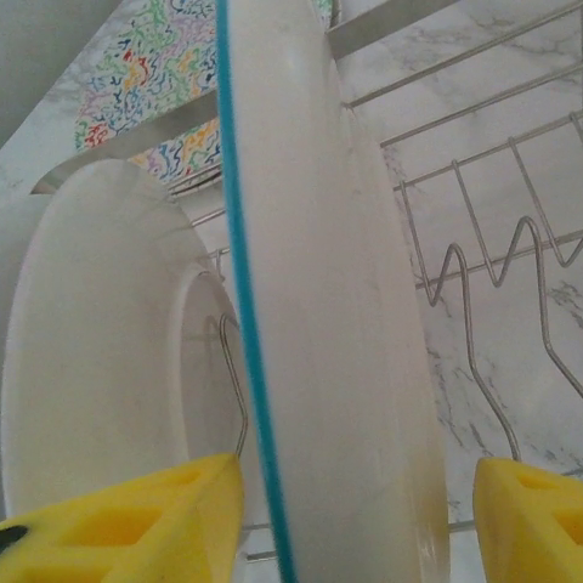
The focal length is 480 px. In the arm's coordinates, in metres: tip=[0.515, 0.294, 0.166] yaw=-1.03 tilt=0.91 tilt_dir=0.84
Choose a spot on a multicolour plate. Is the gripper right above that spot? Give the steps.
Multicolour plate: pixel (151, 73)
Spot straight below the gripper: (358, 480)
Offset right in the image ~ -0.245 m
Offset up in the image ~ 0.347 m
Image right, in the arm's axes = (cos(yaw), sin(yaw)) = (cos(-1.03), sin(-1.03)) = (0.515, -0.857)
Image up, in the arm's axes = (-sin(yaw), cos(yaw)) = (0.857, 0.515)
Move = offset right * image right + offset up * image up = -0.245 * (0.515, -0.857) + 0.347 * (0.857, 0.515) = (0.171, 0.389) m
Goal = tip + move = (0.515, 0.294) + (0.171, 0.389) = (0.686, 0.683) m
Length of the move = sqrt(0.171**2 + 0.389**2) = 0.425 m
Lined up (within 0.02 m)? 0.425 >= 0.02, so no
